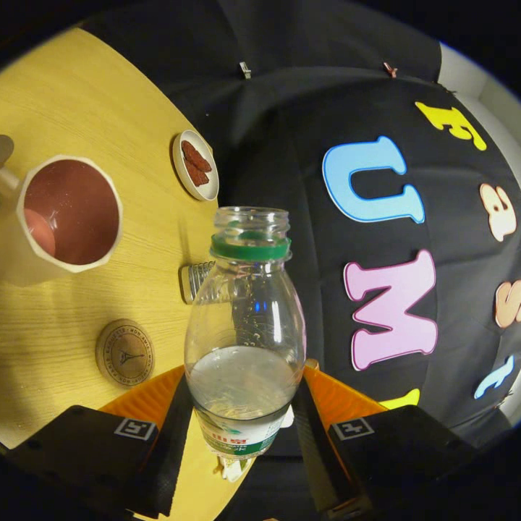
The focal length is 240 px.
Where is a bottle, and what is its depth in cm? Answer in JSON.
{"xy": [244, 337], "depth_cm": 9.4}
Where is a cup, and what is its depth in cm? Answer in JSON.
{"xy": [64, 194], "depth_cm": 13.1}
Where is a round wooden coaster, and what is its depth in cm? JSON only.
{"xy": [125, 359], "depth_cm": 23.6}
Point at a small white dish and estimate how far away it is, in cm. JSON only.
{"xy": [205, 196], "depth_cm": 55.9}
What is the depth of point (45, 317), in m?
0.159
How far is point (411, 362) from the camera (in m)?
0.557
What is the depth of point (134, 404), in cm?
8.7
